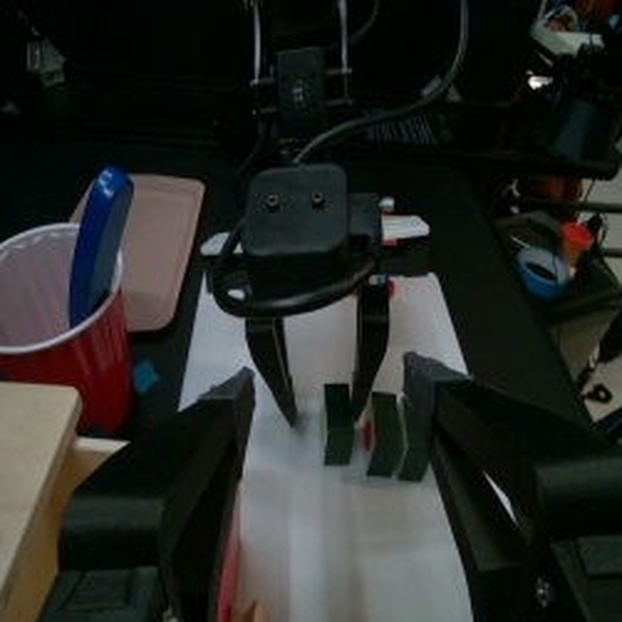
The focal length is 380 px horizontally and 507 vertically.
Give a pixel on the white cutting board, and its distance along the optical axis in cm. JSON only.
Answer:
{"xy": [330, 529], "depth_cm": 27.3}

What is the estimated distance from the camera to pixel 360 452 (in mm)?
309

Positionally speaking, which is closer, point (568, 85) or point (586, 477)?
point (586, 477)

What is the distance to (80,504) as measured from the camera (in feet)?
0.23

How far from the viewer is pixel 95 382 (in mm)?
258

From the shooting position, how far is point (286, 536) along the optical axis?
268mm

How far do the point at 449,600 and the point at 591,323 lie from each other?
26.97 inches

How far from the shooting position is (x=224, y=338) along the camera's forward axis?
0.37 m

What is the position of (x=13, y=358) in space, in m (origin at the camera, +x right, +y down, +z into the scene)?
(-0.170, 0.020, 0.217)

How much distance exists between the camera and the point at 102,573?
0.227ft

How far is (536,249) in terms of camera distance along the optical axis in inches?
30.02

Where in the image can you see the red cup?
(50, 330)

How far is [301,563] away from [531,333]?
0.30 metres

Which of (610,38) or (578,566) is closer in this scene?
(578,566)

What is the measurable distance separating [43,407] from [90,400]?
72 millimetres

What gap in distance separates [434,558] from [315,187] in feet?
0.69

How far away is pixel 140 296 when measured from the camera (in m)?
0.39

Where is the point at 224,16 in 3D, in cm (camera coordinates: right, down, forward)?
(-14.6, -37.2, 64.1)

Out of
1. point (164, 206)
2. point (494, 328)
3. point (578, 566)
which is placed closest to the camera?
point (578, 566)
